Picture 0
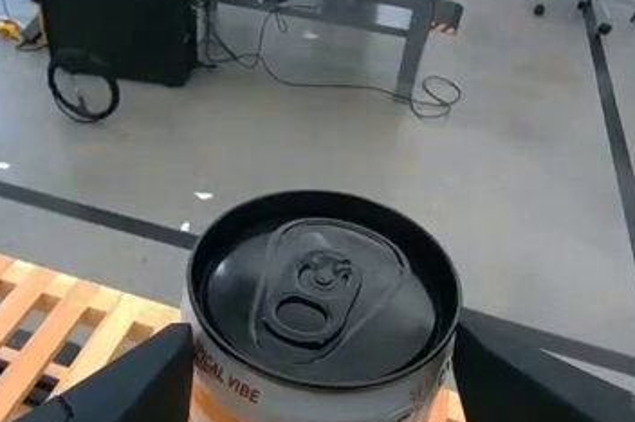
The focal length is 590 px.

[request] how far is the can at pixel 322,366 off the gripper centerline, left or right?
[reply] 0.002 m left
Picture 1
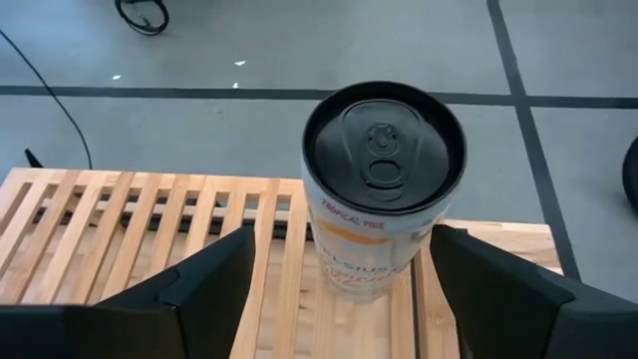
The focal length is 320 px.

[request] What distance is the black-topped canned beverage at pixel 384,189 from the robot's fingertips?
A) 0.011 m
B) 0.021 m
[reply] B
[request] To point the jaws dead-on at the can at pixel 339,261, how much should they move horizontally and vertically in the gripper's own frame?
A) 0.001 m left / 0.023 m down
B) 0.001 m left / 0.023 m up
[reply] A
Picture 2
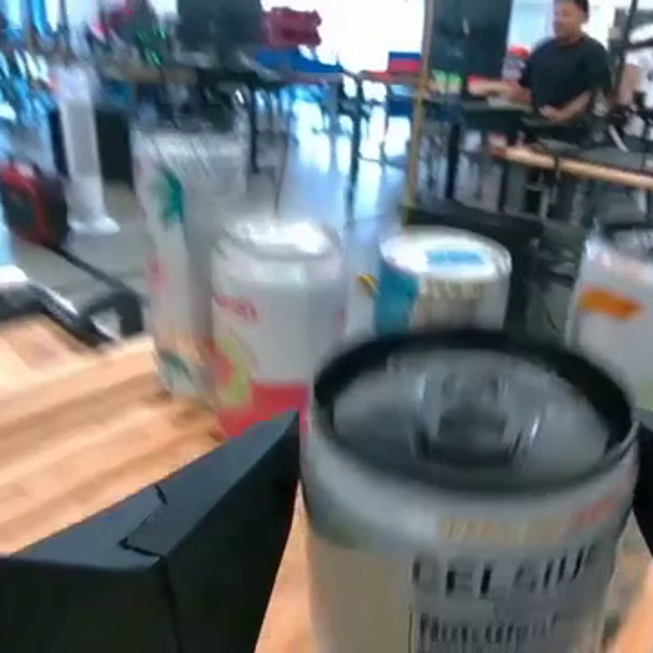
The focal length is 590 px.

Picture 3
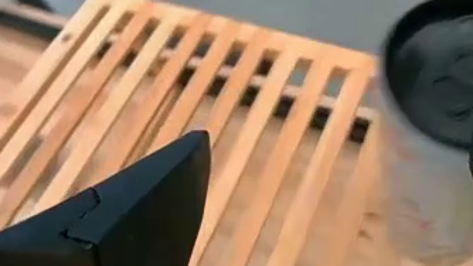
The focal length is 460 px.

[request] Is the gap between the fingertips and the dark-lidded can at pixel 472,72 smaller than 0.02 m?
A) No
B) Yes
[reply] A
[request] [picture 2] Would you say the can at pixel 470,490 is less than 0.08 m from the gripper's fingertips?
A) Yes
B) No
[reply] A
